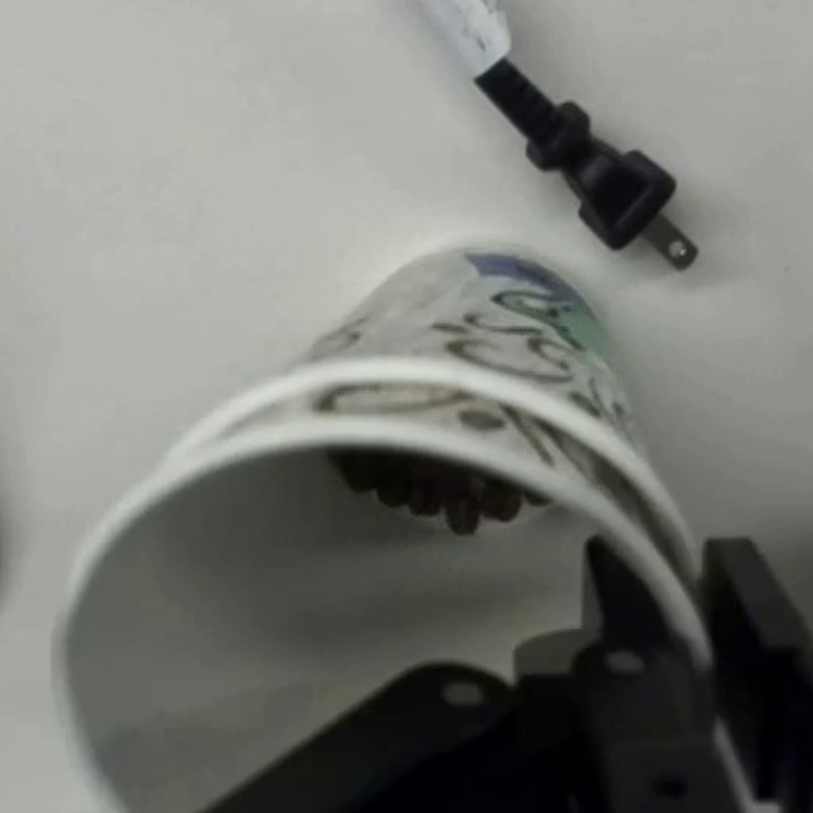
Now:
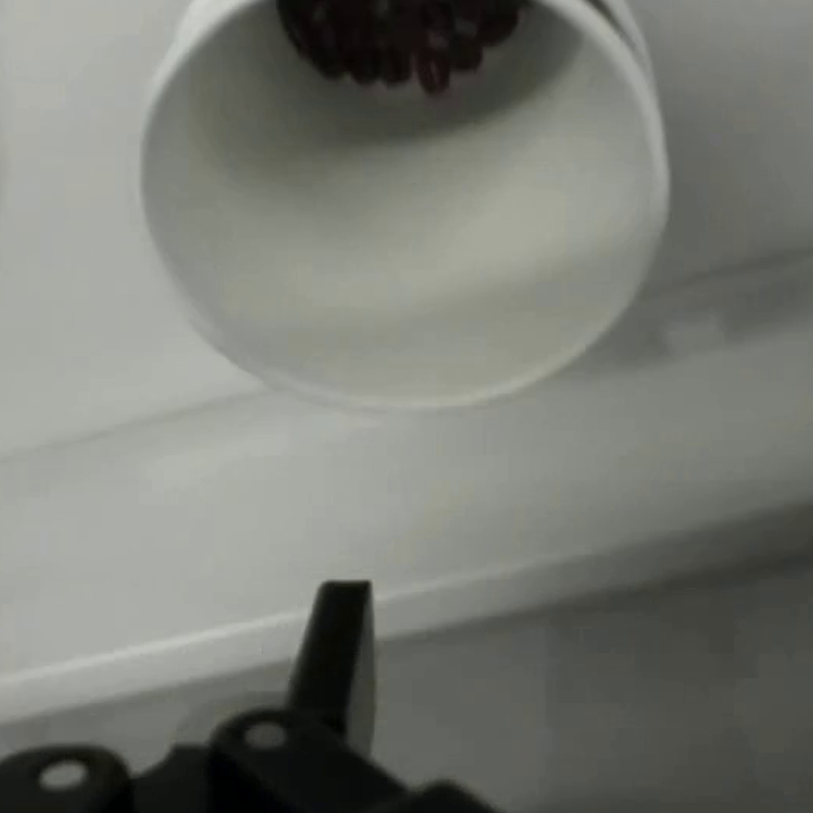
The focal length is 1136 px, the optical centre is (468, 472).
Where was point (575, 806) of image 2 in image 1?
out of view
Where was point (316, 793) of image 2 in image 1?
on the gripper
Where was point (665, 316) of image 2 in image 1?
hidden
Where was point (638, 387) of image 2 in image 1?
out of view
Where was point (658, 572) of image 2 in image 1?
out of view
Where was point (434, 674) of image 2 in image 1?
out of view
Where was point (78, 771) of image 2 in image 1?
on the gripper
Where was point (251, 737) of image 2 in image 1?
on the gripper
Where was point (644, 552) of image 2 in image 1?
out of view
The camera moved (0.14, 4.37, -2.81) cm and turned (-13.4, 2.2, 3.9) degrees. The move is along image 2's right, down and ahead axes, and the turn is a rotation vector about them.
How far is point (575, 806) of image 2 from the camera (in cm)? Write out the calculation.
Same point in image 1: out of view, so can't triangulate
Depth by eye ~ 28.5 cm
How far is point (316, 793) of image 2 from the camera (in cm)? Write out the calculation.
Same point in image 1: it moves with the camera, so can't triangulate
Depth by eye ~ 10.5 cm
